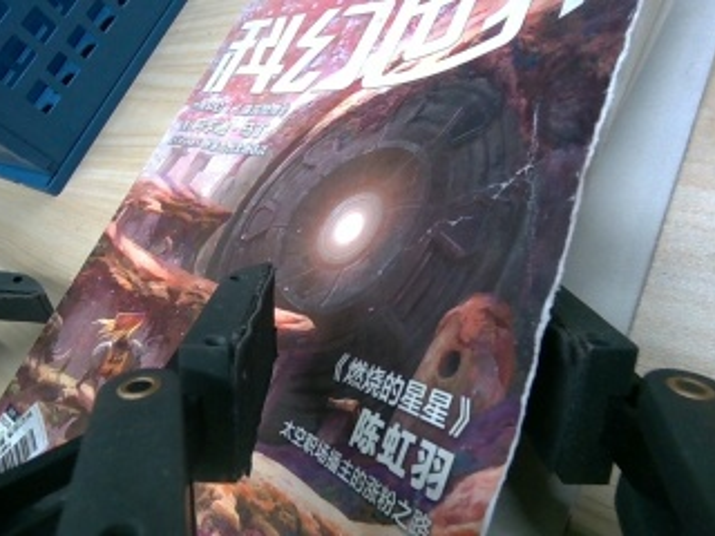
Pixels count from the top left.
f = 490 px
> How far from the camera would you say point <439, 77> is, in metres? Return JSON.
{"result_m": 0.144}
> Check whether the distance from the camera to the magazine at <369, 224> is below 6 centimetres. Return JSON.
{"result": false}
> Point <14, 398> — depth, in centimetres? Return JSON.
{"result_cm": 17.4}
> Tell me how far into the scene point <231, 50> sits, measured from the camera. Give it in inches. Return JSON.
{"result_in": 8.6}
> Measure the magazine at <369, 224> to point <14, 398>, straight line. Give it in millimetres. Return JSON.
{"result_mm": 151}
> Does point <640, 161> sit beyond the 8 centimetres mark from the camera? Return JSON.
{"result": true}
